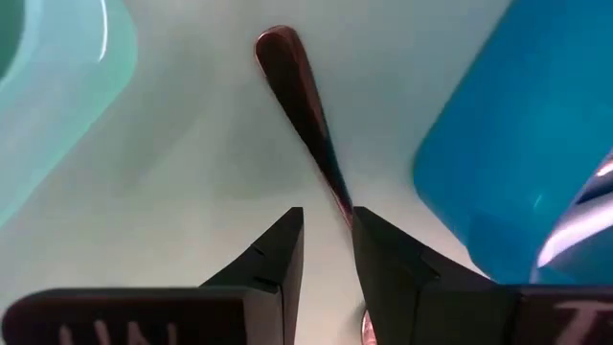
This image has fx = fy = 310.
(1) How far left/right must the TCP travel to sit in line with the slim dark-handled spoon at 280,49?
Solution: 20 mm left
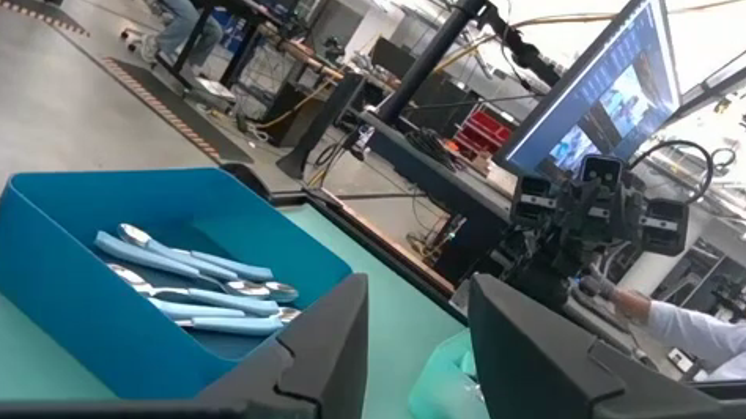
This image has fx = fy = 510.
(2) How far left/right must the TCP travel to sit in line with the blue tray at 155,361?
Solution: 136 mm left
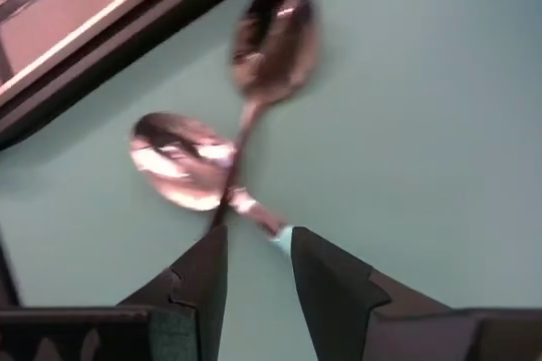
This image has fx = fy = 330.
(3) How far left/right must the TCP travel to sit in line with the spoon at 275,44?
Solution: 10 mm right
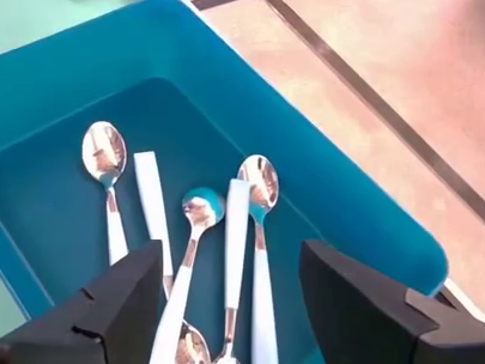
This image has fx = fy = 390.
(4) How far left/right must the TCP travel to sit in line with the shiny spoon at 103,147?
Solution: 81 mm left
